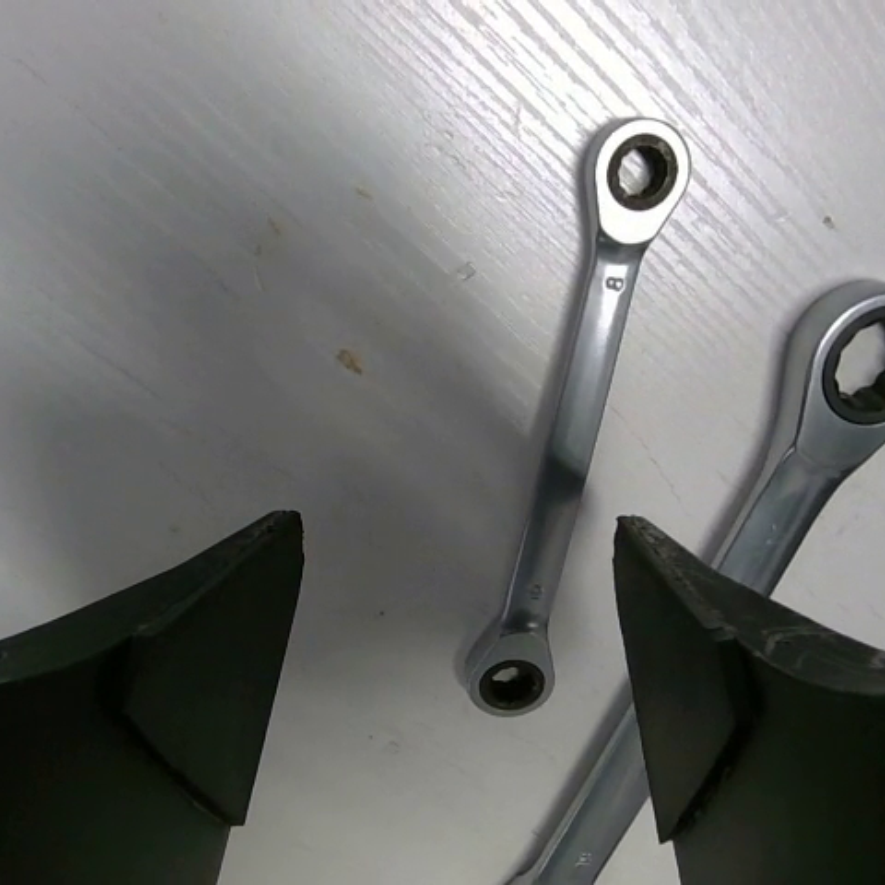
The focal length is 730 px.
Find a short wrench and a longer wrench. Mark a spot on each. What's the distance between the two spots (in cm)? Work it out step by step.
Short wrench: pixel (578, 415), depth ≈ 15.4 cm
Longer wrench: pixel (817, 443), depth ≈ 15.7 cm
Offset in the image plane ≈ 5.3 cm
Depth offset = 15.7 - 15.4 = 0.3 cm
Total distance = √(offset in the image plane² + depth offset²) = √(5.3² + 0.3²) = 5.3 cm
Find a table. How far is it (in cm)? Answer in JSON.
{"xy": [181, 222], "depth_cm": 13.4}
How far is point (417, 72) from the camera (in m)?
0.13
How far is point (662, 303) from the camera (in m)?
0.15
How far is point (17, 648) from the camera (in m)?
0.08
